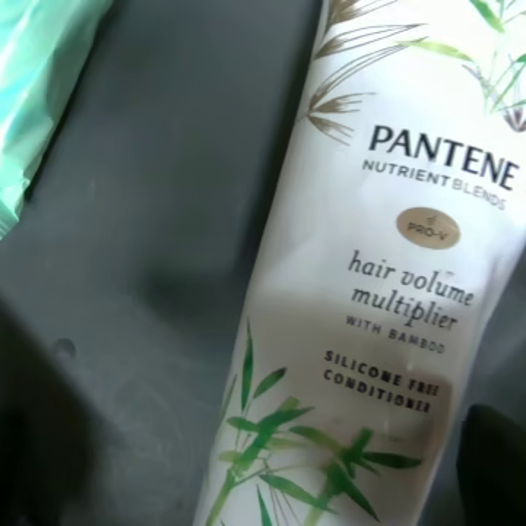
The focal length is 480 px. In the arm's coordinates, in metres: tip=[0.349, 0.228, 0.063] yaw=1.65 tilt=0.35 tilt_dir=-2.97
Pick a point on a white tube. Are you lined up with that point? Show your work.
White tube: at (453, 82)
Going straight down, the gripper lands at: (237, 367)
Gap right in the picture ≈ 0.047 m
Gap up in the picture ≈ 0.073 m
Picture right, in the arm's axes = (cos(yaw), sin(yaw)) = (cos(1.65), sin(1.65)) = (-0.079, 0.997)
Picture up, in the arm's axes = (-sin(yaw), cos(yaw)) = (-0.997, -0.079)
Move = gap right × picture right + gap up × picture up = 0.047 × (-0.079, 0.997) + 0.073 × (-0.997, -0.079) = (-0.076, 0.041) m
Goal = tip + move = (0.349, 0.228) + (-0.076, 0.041) = (0.273, 0.269) m
Length of the move = √((-0.076)² + 0.041²) = 0.086 m
Lined up (within 0.02 m)? 0.086 ≥ 0.02, so no
